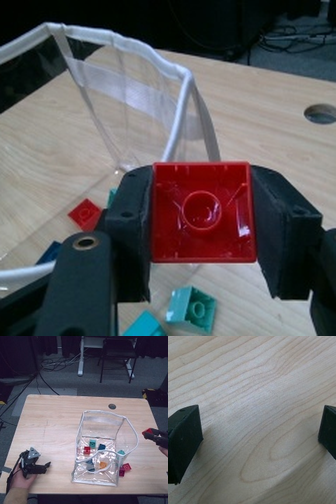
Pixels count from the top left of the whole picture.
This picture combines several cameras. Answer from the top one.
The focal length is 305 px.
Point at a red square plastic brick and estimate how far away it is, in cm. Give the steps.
Pixel: (202, 211)
Endpoints: (203, 163), (203, 262)
Span in the image = 262 - 163 = 99 px
Real span ~ 3.3 cm
Distance from the camera = focal length * real span / span in the image = 305 * 3.3 / 99 = 10.2 cm
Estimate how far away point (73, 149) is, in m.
0.492
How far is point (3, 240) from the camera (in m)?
0.389
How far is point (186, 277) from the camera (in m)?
0.312
